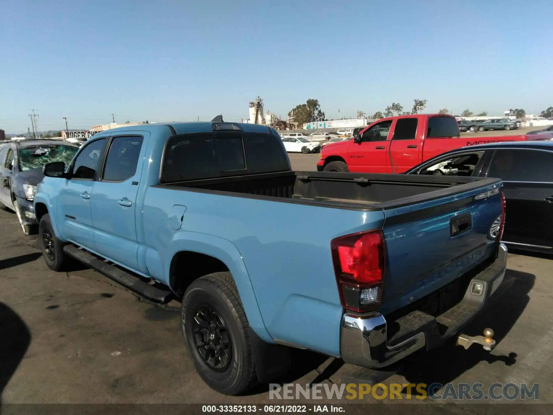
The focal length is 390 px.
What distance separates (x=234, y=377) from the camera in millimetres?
2621

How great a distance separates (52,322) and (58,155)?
6.09 meters

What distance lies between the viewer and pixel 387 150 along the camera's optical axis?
889 centimetres

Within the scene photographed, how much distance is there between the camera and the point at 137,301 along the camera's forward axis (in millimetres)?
4582

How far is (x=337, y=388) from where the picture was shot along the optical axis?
2908 mm

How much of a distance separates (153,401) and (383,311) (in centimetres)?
183

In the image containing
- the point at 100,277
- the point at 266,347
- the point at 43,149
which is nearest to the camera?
the point at 266,347

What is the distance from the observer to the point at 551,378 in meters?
2.93

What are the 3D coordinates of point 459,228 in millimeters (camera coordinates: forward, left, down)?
(2543, -1203, 136)

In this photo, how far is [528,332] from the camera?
11.8ft

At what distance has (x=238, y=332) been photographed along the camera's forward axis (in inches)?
98.8

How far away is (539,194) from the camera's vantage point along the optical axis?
4.86 meters

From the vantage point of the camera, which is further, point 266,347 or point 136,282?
point 136,282

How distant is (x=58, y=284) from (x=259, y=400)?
371cm

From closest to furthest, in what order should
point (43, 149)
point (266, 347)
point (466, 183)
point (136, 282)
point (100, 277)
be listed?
point (266, 347)
point (466, 183)
point (136, 282)
point (100, 277)
point (43, 149)

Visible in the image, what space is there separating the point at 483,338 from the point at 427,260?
72 cm

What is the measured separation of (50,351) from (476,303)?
362 cm

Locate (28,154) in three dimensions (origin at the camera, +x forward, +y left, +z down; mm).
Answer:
(8602, 5519, -1177)

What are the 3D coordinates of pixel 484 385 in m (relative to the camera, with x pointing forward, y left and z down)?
(2.88, -1.55, 1.33)

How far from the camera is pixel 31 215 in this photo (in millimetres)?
7289

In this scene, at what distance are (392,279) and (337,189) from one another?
7.11 ft

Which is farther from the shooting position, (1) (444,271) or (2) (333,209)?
(1) (444,271)

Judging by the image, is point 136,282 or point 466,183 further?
point 136,282
